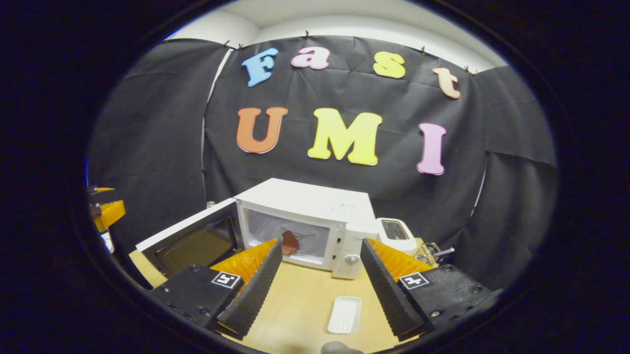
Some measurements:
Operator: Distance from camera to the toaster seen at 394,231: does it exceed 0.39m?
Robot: yes
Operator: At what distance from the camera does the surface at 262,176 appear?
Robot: Roughly 0.875m.
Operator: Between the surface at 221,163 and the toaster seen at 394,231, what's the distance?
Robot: Best guess: 1.038m.
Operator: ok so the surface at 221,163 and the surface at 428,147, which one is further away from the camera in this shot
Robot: The surface at 221,163 is further away.
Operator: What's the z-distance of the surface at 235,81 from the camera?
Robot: The surface at 235,81 sits about 0.770m away.
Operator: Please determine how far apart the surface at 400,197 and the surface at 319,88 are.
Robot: About 0.821m, straight-line.
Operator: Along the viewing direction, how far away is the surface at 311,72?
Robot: That's 0.730m.
